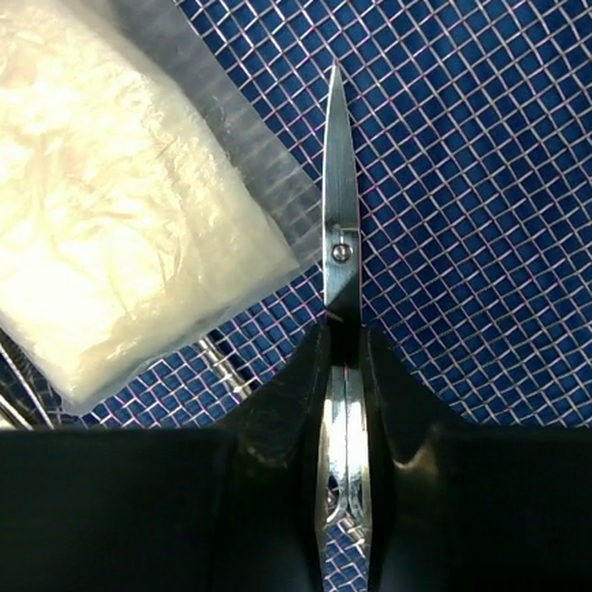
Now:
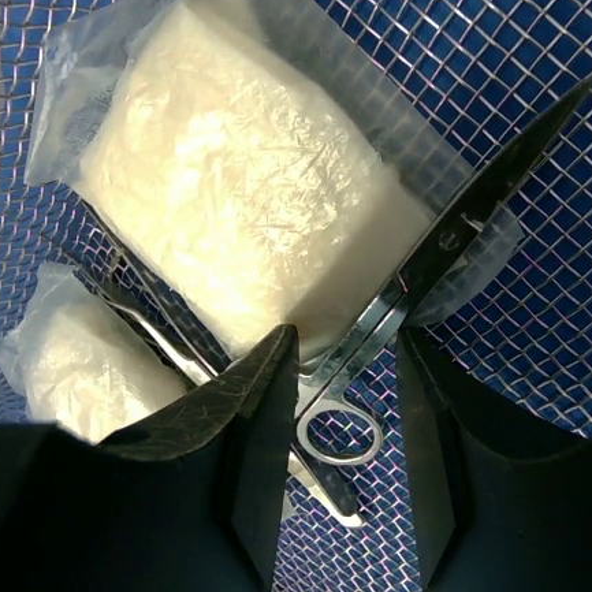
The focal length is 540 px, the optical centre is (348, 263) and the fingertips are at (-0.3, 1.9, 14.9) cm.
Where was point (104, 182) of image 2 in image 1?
out of view
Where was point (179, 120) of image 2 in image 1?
[13, 91]
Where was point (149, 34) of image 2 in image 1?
out of view
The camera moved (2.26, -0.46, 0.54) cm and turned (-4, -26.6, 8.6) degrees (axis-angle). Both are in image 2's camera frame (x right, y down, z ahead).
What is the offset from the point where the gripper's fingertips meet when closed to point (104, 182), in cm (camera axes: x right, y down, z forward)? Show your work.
Match in image 1: out of view, so can't triangulate
Estimated depth ≈ 15.0 cm
Right of the camera = (x - centre x) · depth / focal length = (104 - 348) · 15.0 / 540 = -6.8 cm
Down from the camera = (y - centre y) · depth / focal length = (182 - 263) · 15.0 / 540 = -2.2 cm
Offset = (right, down, depth) - fingertips = (-6.8, -2.2, 15.0) - (-0.3, 1.9, 14.9) = (-6.5, -4.1, 0.1) cm
Between the fingers? no
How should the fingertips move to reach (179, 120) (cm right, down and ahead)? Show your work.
Match in image 1: (13, 91)
Lens distortion: small
With the camera's turn undone = (13, 91) rotated by (4, 26.6, -8.6) degrees = (274, 107)
Shift in x = 274 - 179 = 95 px
Pixels from centre = 274 - 348 = -74 px
Depth = (focal length · move right - pixels from centre · move ahead) / shift = (540 · 2.26 - (-74) · 0.54) / 95 = (1220.4 - (-39.96)) / 95 = 1260.36 / 95 = 13.3 cm
Right of the camera = (x - centre x) · depth / focal length = (179 - 348) · 13.3 / 540 = -4.2 cm
Down from the camera = (y - centre y) · depth / focal length = (120 - 263) · 13.3 / 540 = -3.5 cm
Offset = (right, down, depth) - fingertips = (-4.2, -3.5, 13.3) - (-0.3, 1.9, 14.9) = (-3.9, -5.4, -1.6) cm
Between the fingers? no
